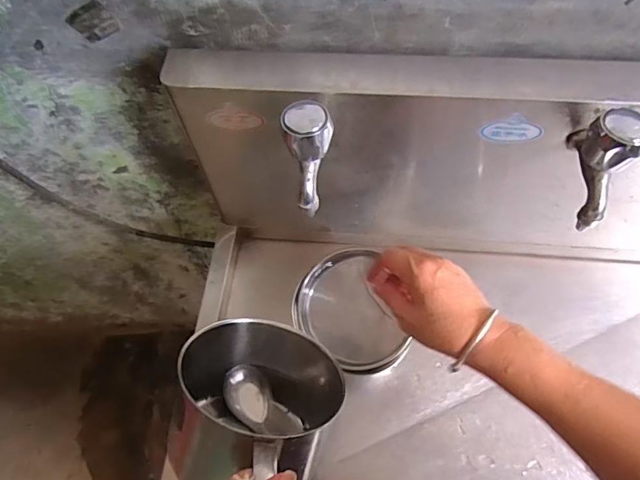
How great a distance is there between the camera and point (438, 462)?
20.76 inches

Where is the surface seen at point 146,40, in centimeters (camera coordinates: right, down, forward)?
(-17.7, -20.4, 47.4)

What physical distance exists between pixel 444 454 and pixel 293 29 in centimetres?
48.7

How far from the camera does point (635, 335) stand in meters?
0.587

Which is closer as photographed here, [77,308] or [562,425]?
[562,425]

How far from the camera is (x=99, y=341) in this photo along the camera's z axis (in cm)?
139.8

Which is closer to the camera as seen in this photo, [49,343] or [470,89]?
[470,89]

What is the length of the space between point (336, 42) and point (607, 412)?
1.277 feet

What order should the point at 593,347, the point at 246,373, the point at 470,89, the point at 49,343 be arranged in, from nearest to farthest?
the point at 470,89, the point at 246,373, the point at 593,347, the point at 49,343

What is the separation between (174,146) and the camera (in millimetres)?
614

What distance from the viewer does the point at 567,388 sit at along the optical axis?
0.320m

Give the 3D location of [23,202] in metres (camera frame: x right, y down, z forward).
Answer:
(-0.497, -0.063, 0.784)

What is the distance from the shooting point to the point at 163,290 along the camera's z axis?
1.099 m

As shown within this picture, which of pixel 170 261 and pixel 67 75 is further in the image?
pixel 170 261

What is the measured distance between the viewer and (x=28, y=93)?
55.0 centimetres

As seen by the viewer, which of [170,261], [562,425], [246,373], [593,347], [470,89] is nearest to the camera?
[562,425]

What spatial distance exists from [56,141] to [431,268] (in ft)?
1.755

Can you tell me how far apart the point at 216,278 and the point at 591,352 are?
1.592 ft

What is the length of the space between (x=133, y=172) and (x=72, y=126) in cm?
10.6

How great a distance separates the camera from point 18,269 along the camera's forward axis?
1.057 meters

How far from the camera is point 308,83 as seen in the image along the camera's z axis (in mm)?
424

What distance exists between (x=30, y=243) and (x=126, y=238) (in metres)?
0.227

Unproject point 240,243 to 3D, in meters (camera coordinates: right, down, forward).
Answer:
(-0.112, 0.005, 0.660)
